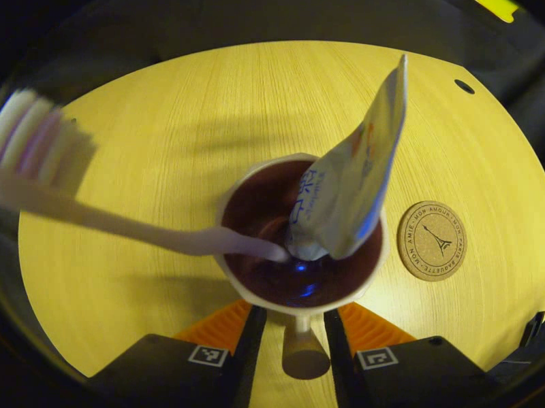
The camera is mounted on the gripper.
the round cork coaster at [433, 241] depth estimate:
6.8 inches
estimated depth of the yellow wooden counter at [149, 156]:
9.0 inches
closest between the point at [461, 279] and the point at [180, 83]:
The point at [461, 279]
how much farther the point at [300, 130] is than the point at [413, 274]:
2.5 inches
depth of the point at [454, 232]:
6.8 inches
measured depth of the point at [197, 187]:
8.3 inches
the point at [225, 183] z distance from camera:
8.2 inches
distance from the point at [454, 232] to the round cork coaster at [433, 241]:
1.4 inches
